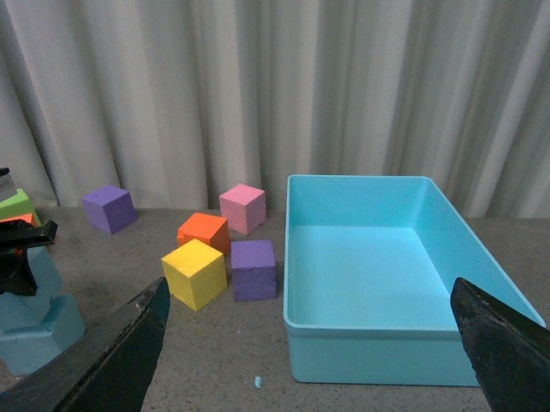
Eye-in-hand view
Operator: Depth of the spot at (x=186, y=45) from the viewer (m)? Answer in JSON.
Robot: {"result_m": 0.562}
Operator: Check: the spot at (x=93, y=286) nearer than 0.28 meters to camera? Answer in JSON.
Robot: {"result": false}
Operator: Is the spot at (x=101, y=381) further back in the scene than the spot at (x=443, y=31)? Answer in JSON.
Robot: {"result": false}
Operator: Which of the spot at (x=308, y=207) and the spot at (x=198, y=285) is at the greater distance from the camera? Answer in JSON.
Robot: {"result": "spot at (x=308, y=207)"}
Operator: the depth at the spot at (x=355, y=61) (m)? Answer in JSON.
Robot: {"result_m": 0.601}
